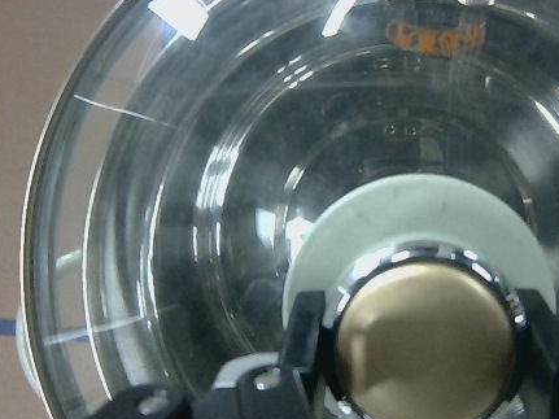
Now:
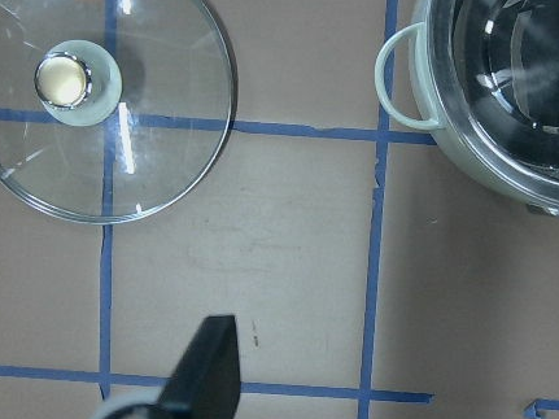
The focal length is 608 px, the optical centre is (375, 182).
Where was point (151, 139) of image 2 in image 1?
out of view
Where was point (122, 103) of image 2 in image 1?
out of view
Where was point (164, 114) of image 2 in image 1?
out of view
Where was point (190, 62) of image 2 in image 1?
out of view
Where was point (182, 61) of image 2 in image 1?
out of view
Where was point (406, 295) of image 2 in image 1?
out of view
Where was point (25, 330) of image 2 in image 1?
out of view
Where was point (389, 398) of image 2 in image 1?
out of view
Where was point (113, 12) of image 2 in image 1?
out of view
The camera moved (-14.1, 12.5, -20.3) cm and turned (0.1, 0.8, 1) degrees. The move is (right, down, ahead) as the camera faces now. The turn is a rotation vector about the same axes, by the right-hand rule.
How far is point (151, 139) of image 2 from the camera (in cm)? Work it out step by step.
Same point in image 1: out of view, so can't triangulate
Estimated depth ≈ 52.6 cm
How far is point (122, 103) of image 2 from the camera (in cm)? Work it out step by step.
Same point in image 1: out of view, so can't triangulate
Estimated depth ≈ 52.3 cm
